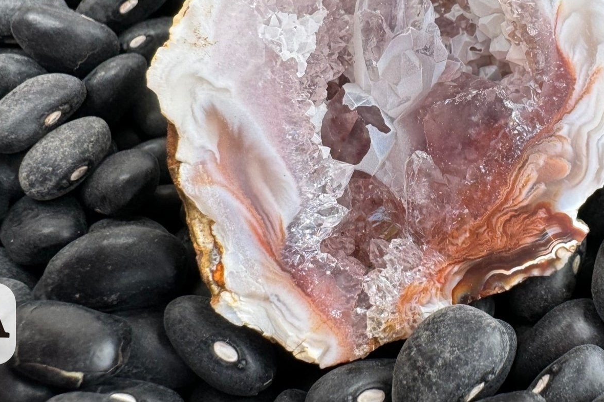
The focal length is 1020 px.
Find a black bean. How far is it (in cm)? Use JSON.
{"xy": [129, 262], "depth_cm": 8.7}
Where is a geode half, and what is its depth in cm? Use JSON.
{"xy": [386, 59], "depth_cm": 9.2}
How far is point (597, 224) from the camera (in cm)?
9.5
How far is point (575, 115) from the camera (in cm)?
8.3
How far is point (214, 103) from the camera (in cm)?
7.9
